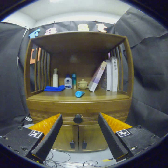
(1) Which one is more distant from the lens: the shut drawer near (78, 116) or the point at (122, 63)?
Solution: point at (122, 63)
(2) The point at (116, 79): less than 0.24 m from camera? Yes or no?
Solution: no
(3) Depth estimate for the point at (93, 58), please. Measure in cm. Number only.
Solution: 67.2
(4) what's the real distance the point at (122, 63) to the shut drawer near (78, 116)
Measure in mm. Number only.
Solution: 417
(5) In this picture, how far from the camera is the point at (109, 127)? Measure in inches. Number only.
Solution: 3.4
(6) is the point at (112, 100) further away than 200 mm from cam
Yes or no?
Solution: yes
